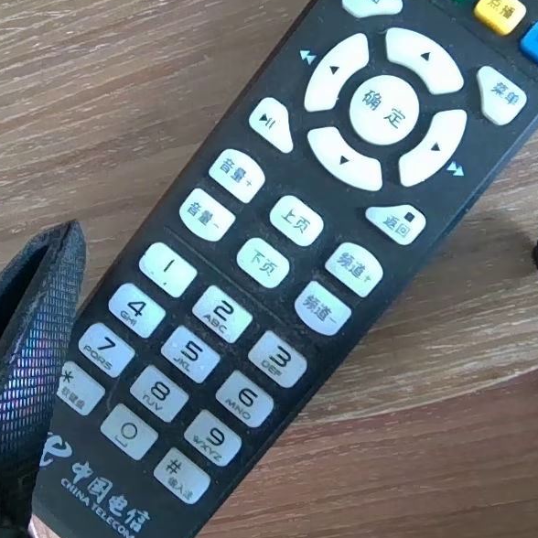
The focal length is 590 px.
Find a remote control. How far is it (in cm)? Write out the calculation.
Position in the image: (448, 32)
Endpoints: (228, 111), (419, 268)
Span in pixels = sqrt((419 - 228)^2 + (268 - 111)^2) = 247 px
Real span: about 4.6 cm
Depth = focal length * real span / span in pixels = 590 * 4.6 / 247 = 11.0 cm
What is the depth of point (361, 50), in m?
0.109
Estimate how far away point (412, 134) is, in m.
0.110
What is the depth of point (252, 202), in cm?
11.1
